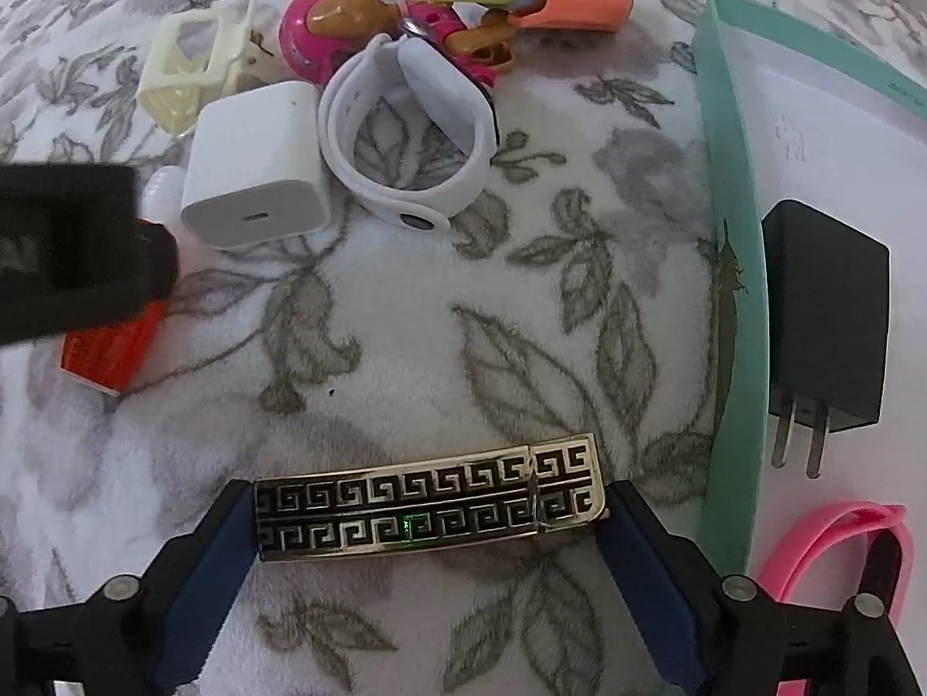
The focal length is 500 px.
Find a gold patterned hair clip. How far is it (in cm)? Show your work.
Position in the image: (428, 497)
Edges: (422, 461), (435, 549)
Size in pixels = √((435 - 422)² + (549 - 461)²) = 89 px
Actual size ≈ 2.0 cm
Depth = focal length × actual size / size in pixels = 500 × 2.0 / 89 = 11.2 cm
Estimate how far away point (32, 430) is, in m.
0.134
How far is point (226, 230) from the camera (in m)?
0.137
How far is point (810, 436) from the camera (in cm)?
11.0
